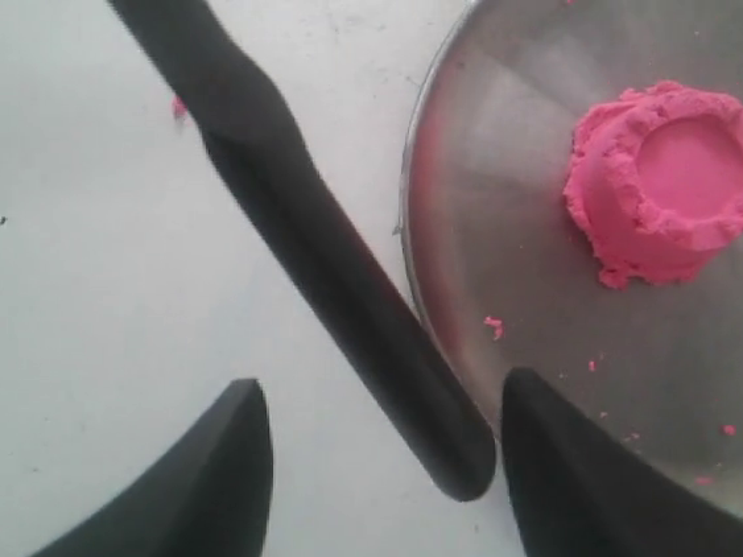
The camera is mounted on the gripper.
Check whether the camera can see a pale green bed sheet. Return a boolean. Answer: False
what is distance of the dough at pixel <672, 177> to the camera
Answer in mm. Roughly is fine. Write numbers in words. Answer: Two hundred forty-one millimetres
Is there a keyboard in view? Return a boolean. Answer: False
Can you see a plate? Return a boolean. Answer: True
